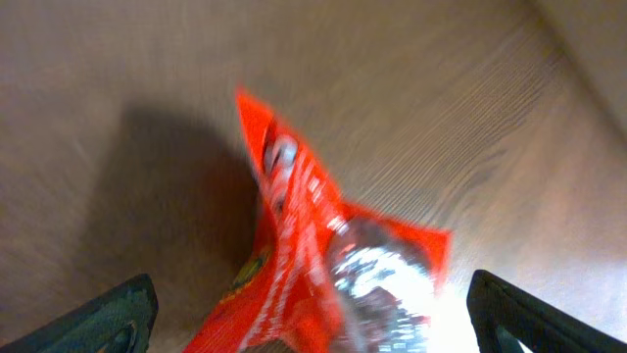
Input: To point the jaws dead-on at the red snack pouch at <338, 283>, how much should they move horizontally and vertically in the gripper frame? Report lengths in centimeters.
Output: It's 1.1 cm to the right and 2.9 cm down.
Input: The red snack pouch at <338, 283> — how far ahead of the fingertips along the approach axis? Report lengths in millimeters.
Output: Something like 32 mm.
